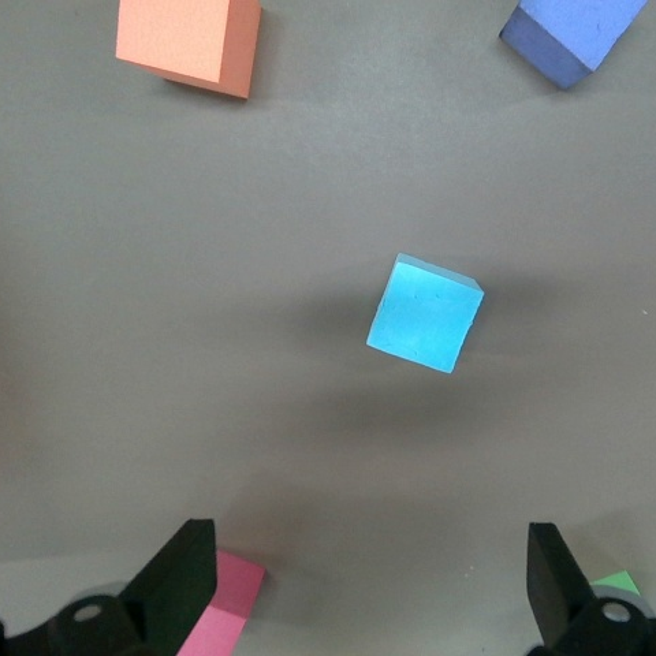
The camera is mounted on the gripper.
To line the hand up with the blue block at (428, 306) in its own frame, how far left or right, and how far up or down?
0.024 metres right / 0.064 metres up.
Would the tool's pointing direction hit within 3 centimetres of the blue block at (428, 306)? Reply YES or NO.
NO
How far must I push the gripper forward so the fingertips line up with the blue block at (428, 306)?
0.188 metres forward.
